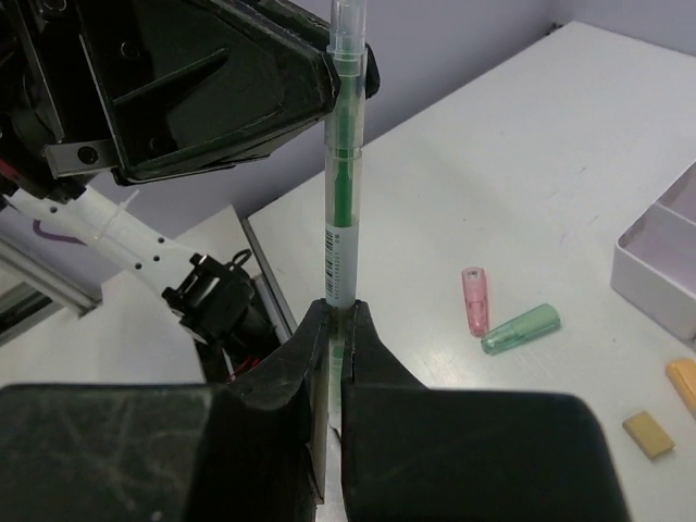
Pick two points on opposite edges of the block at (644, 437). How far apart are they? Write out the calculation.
Actual size ≈ 2.5 cm
Opposite edges: (637, 444), (659, 425)
Size in pixels = √((659 - 637)² + (444 - 425)²) = 29 px
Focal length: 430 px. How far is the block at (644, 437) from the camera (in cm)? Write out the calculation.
Distance = focal length · actual size / size in pixels = 430 · 2.5 / 29 = 37.1 cm
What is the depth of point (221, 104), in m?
0.122
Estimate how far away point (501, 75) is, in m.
0.751
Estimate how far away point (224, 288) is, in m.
0.459
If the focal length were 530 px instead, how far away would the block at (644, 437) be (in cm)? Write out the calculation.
Distance = focal length · actual size / size in pixels = 530 · 2.5 / 29 = 45.7 cm
